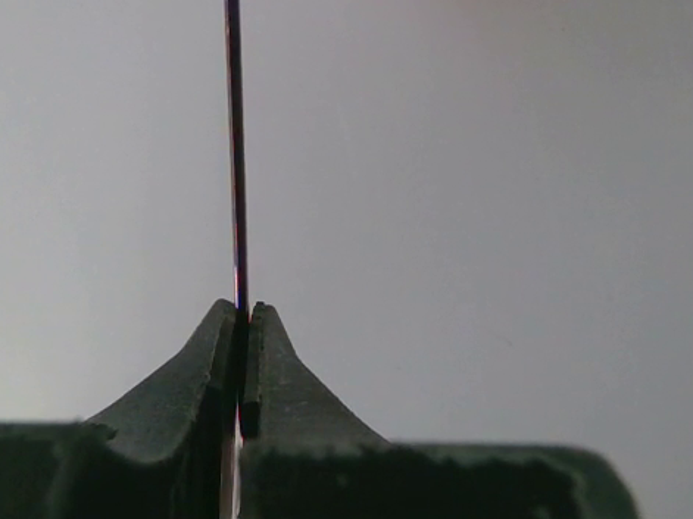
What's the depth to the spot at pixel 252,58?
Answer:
57.7 centimetres
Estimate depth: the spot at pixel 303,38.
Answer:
57.5 centimetres
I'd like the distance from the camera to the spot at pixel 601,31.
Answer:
56.1 centimetres
